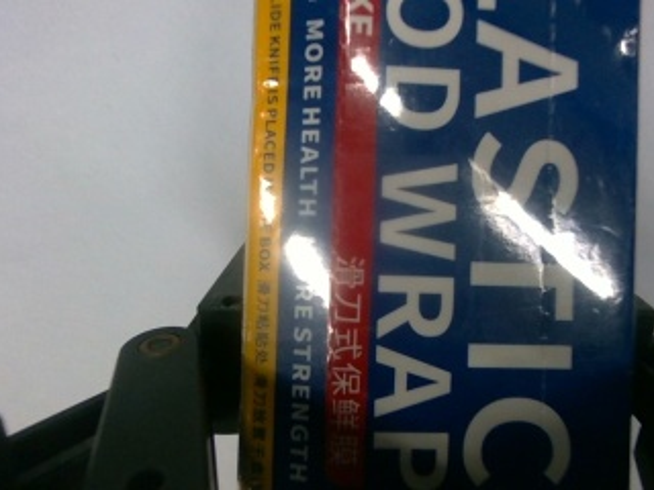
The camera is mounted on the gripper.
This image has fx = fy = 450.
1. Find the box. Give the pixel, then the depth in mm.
column 458, row 203, 53 millimeters
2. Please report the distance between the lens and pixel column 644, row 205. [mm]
Roughly 111 millimeters.
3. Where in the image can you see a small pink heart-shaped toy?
I can't spot any small pink heart-shaped toy.
